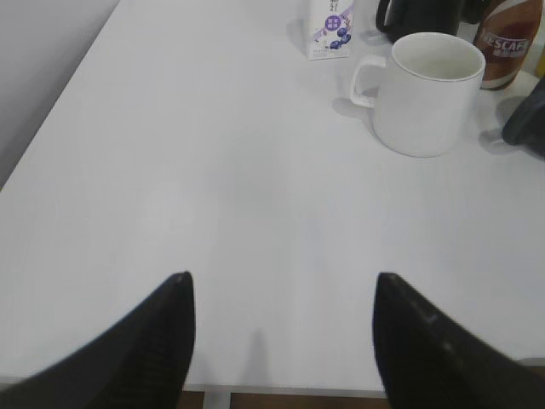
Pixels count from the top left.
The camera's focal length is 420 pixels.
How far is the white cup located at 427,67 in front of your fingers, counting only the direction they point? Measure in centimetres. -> Something like 33.5 centimetres.
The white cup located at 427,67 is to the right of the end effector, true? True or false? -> True.
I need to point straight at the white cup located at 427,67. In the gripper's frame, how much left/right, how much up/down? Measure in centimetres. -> Move the gripper 14.8 centimetres to the right and 3.9 centimetres up.
